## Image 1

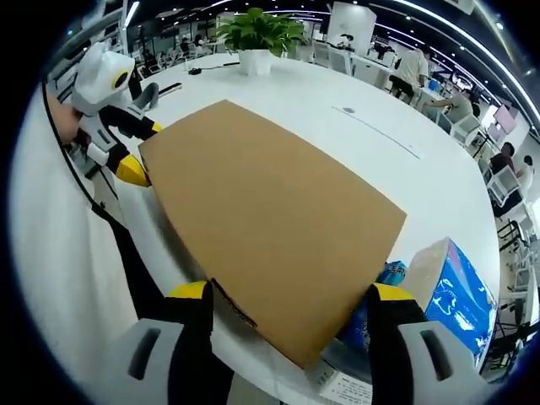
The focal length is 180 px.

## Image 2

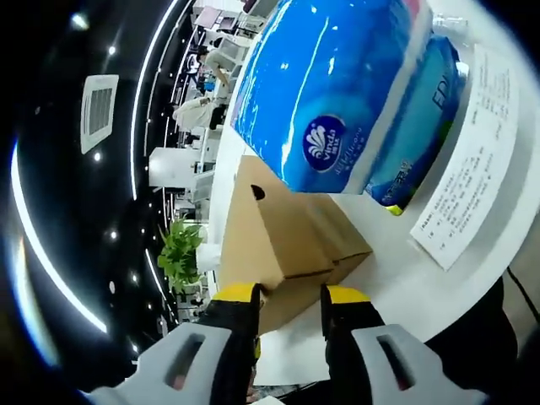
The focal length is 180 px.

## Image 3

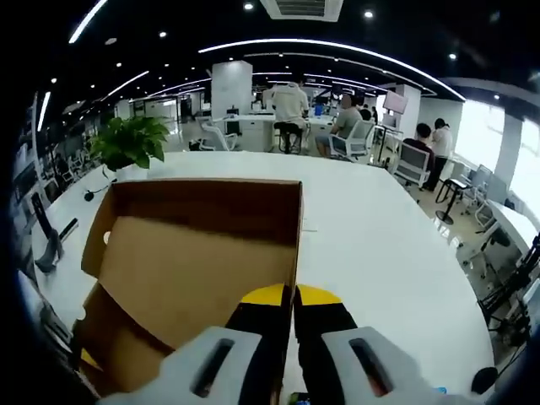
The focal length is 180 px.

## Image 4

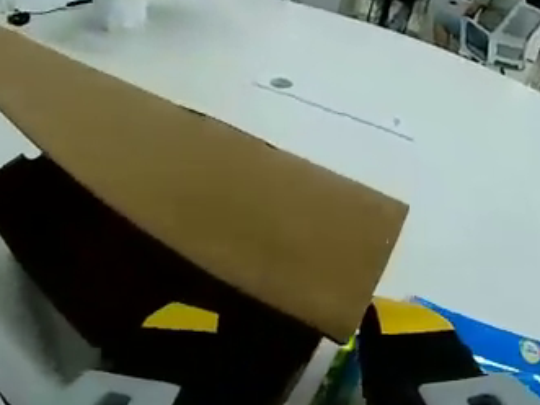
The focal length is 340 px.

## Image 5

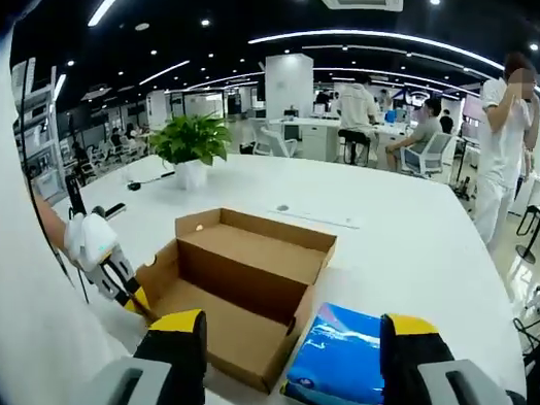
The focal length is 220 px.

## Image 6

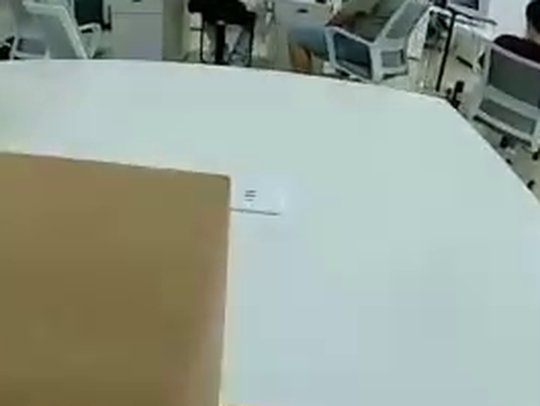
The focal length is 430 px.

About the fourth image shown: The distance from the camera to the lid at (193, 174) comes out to 99 millimetres.
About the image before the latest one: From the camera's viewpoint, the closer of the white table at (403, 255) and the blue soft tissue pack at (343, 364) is the blue soft tissue pack.
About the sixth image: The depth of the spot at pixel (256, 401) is 291 millimetres.
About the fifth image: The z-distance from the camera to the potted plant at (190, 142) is 794 millimetres.
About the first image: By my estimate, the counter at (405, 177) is 312 millimetres from the camera.
